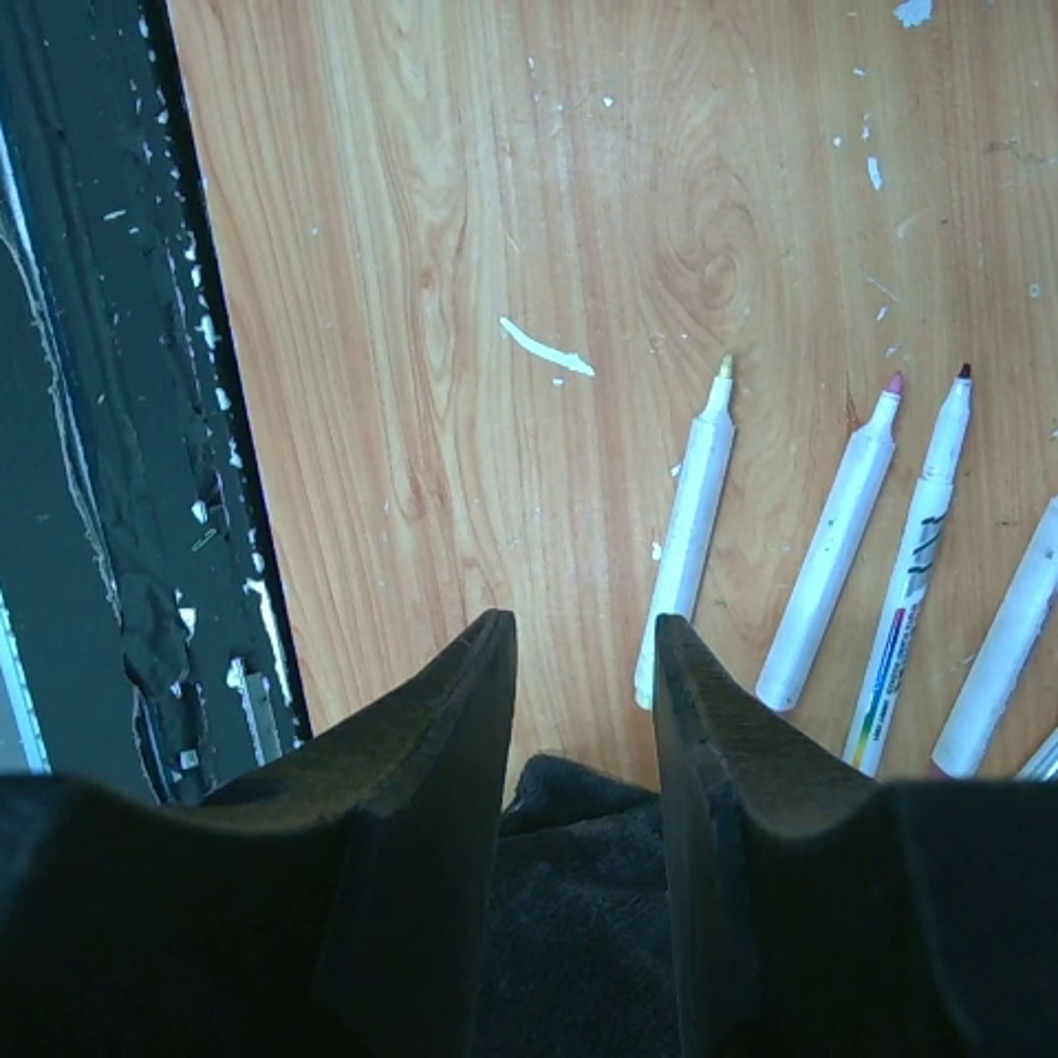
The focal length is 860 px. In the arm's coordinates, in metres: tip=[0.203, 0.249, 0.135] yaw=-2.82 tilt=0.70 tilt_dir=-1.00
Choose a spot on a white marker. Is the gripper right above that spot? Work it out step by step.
White marker: at (862, 468)
Going straight down, the gripper lands at: (677, 517)
Error right in the picture ≈ 0.054 m
Error up in the picture ≈ 0.017 m
Picture right, in the arm's axes = (cos(yaw), sin(yaw)) = (cos(-2.82), sin(-2.82)) = (-0.949, -0.316)
Picture up, in the arm's axes = (-sin(yaw), cos(yaw)) = (0.316, -0.949)
Move = error right × picture right + error up × picture up = 0.054 × (-0.949, -0.316) + 0.017 × (0.316, -0.949) = (-0.046, -0.033) m
Target = tip + move = (0.203, 0.249) + (-0.046, -0.033) = (0.157, 0.216) m
Distance to move = √((-0.046)² + (-0.033)²) = 0.057 m
Lined up (within 0.02 m)? 0.057 ≥ 0.02, so no
